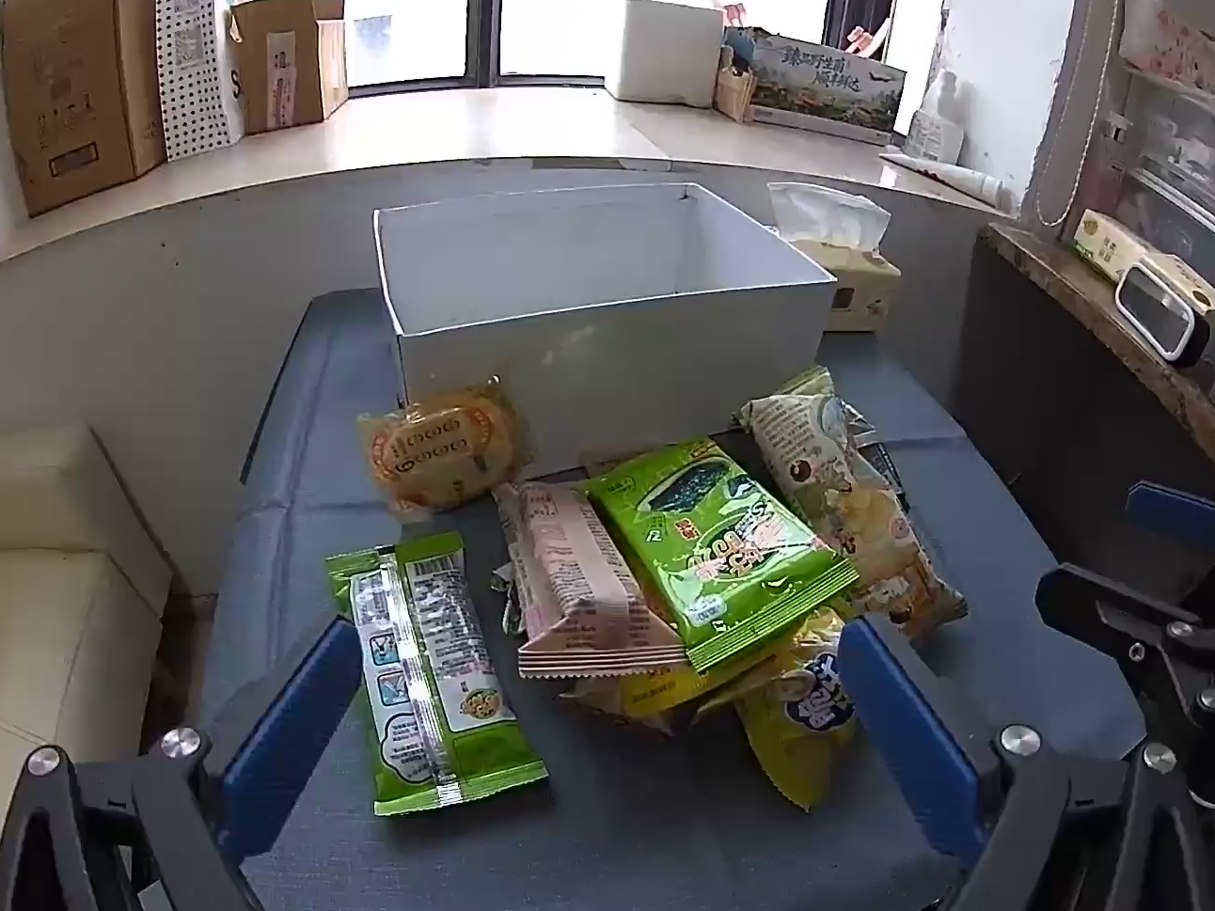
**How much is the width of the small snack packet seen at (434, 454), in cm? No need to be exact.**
Around 9 cm across.

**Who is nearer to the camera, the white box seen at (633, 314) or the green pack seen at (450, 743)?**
Should be the green pack.

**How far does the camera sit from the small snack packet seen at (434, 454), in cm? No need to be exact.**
Roughly 29 cm from the viewpoint.

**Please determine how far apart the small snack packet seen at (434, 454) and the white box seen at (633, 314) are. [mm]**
Around 131 mm, point to point.

